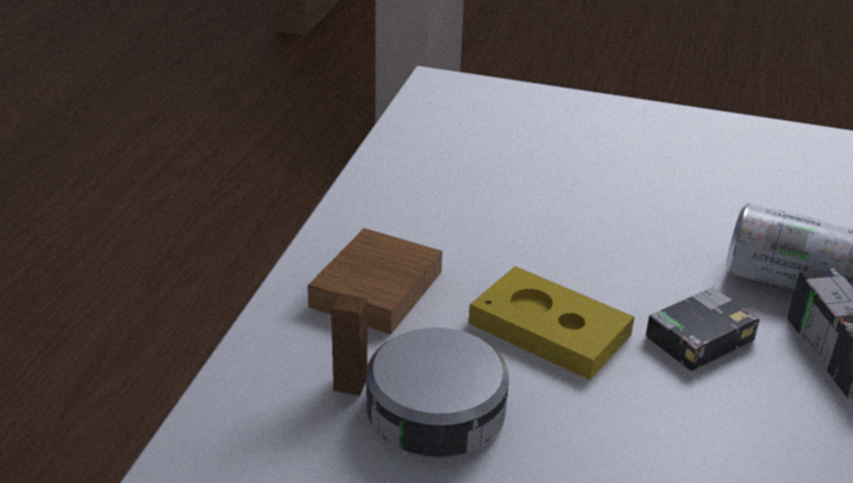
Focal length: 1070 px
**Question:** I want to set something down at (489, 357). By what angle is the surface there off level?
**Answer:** Approximately 0 deg

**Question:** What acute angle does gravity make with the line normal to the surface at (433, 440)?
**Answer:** Approximately 90 deg

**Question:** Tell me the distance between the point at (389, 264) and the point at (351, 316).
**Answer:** Approximately 122 mm

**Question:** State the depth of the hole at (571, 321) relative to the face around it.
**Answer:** Approximately 8 mm

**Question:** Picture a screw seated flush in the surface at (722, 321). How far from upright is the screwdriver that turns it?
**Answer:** Approximately 0 deg

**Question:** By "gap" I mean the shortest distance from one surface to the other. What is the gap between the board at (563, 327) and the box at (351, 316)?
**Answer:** Approximately 88 mm

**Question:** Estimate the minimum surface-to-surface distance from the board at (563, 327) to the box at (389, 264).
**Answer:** Approximately 40 mm

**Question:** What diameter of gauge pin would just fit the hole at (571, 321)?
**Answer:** Approximately 18 mm

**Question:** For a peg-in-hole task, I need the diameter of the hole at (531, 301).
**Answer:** Approximately 29 mm

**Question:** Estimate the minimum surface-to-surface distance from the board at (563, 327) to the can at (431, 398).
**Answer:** Approximately 41 mm

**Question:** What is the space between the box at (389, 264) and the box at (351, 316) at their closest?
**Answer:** Approximately 46 mm

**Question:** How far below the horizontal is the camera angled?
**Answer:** Approximately 34 deg

